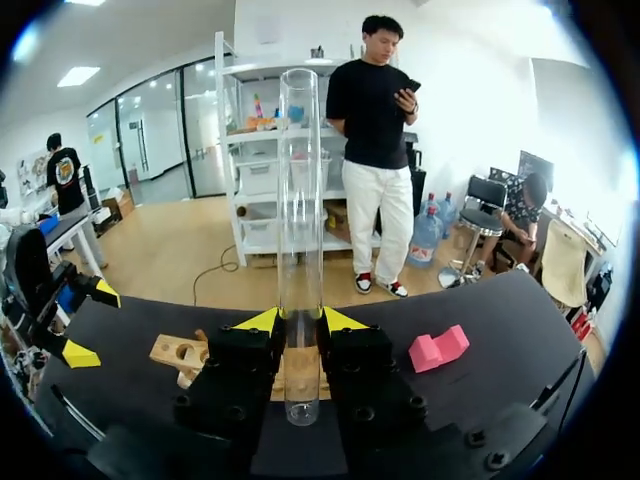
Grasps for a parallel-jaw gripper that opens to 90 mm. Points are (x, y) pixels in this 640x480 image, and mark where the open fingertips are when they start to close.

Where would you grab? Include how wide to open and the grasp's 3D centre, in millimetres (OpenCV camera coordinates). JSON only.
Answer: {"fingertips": [[430, 374], [434, 335]], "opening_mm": 70, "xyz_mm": [181, 174, 227]}

